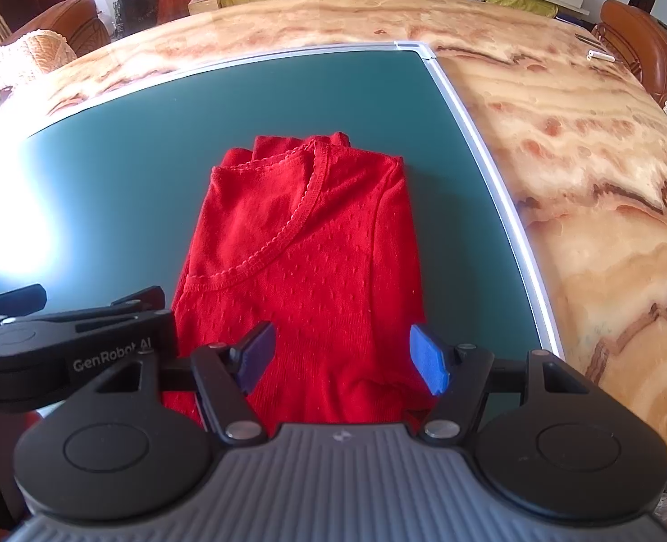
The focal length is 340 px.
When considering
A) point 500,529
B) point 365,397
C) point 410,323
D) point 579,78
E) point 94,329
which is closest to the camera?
point 500,529

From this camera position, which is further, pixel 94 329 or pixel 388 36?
pixel 388 36

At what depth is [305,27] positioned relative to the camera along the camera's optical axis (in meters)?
0.436

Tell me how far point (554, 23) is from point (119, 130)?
899mm

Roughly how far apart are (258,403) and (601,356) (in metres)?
0.278

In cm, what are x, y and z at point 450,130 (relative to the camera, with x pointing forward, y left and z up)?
(30.6, -11.8, 14.3)

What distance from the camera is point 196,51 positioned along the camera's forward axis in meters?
0.426

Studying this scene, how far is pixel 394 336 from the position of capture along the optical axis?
192 mm

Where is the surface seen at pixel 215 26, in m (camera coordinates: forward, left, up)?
(0.465, 0.220, 0.439)

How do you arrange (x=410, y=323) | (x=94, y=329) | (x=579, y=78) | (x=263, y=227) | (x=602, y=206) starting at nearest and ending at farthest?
(x=94, y=329) → (x=410, y=323) → (x=263, y=227) → (x=602, y=206) → (x=579, y=78)

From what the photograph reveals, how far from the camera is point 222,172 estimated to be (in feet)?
0.845

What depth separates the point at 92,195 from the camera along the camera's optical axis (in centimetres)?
29.1

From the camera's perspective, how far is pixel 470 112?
33.6 centimetres

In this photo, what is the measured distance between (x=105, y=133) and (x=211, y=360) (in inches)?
16.20

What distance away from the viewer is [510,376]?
0.084 m

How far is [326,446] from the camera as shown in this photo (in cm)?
5.4

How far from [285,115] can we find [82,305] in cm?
27.3

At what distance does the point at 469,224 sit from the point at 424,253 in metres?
0.050

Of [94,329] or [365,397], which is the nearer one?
[94,329]

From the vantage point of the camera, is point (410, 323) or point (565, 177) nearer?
point (410, 323)

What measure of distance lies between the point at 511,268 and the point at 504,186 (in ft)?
0.264

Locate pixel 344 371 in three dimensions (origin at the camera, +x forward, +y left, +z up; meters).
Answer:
(0.188, -0.006, -0.058)

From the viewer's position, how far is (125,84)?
40.6 cm
